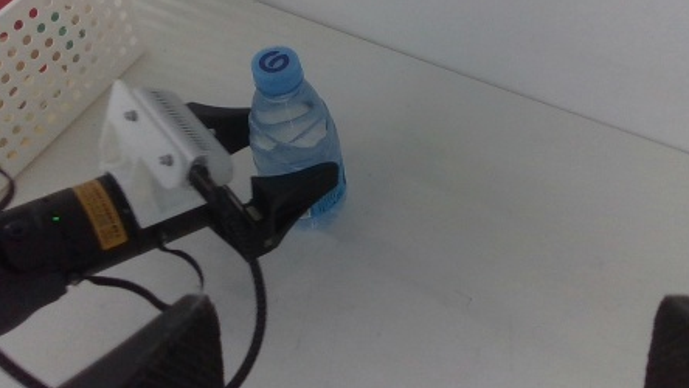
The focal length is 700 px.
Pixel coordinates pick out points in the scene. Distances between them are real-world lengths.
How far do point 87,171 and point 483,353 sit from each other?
1.227ft

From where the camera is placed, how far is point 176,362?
10.1cm

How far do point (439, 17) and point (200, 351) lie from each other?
22.60 inches

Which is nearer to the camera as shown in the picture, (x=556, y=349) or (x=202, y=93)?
(x=556, y=349)

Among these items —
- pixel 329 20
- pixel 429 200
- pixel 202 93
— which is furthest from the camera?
pixel 329 20

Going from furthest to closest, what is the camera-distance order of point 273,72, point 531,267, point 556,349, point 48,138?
point 48,138 → point 531,267 → point 556,349 → point 273,72

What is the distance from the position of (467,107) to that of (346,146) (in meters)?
0.122

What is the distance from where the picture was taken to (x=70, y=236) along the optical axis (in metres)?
0.426

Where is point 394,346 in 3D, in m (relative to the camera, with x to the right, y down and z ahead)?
(0.037, 0.112, 0.521)

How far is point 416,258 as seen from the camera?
1.847 ft

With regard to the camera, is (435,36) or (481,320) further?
(435,36)

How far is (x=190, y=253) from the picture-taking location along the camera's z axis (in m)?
0.580

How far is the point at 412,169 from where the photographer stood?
0.616 m

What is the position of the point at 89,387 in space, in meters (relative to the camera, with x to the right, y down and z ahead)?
(-0.031, 0.023, 0.089)

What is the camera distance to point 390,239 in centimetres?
57.6

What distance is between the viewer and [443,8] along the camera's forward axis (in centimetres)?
63.0

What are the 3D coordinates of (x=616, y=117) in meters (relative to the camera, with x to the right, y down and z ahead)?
(0.244, -0.069, 0.613)

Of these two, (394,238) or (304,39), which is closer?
(394,238)

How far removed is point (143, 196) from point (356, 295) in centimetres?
18.9

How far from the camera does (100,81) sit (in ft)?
2.191

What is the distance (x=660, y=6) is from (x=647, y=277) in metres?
0.207

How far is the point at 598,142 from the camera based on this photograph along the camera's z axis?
0.619 meters

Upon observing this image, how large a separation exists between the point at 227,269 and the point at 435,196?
0.182 metres
